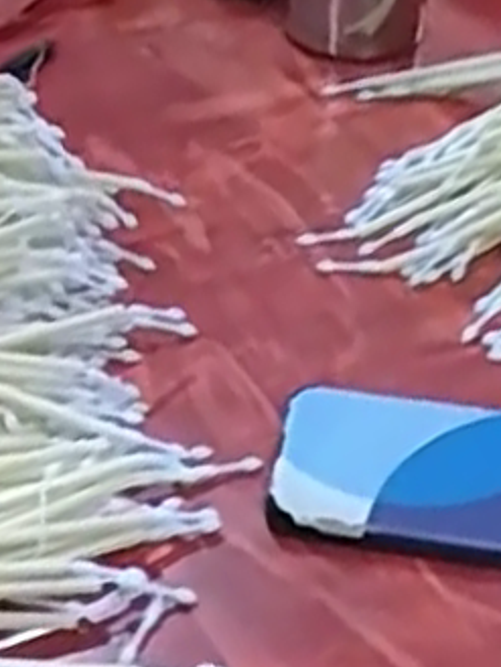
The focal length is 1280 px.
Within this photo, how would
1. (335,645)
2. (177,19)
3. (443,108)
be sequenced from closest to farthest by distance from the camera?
1. (335,645)
2. (443,108)
3. (177,19)

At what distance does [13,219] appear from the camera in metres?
0.532

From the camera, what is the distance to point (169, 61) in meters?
0.816

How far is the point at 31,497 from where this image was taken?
0.467m

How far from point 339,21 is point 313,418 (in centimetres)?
37.8

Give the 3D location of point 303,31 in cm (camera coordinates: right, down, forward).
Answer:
(3.4, -19.5, 82.5)

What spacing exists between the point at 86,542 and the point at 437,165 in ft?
0.986

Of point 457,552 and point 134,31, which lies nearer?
point 457,552

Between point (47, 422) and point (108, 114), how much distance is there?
0.985 feet

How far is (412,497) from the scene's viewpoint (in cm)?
49.7

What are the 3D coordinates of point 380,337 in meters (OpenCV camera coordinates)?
(0.060, 0.002, 0.593)

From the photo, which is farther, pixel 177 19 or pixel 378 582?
pixel 177 19

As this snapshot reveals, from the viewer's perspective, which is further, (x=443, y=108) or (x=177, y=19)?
(x=177, y=19)

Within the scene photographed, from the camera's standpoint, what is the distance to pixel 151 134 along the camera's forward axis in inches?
29.05

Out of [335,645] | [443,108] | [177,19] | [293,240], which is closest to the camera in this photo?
[335,645]

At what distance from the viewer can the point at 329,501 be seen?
19.44 inches

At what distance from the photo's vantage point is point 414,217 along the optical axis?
0.648 m

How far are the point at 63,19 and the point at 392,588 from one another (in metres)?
0.508

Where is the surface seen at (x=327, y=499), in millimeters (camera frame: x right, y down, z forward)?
(29, 64, 494)

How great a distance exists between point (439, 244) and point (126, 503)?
0.766ft

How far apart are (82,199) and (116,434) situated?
0.475 feet

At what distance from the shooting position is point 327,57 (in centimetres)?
82.0

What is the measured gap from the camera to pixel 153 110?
0.768 m
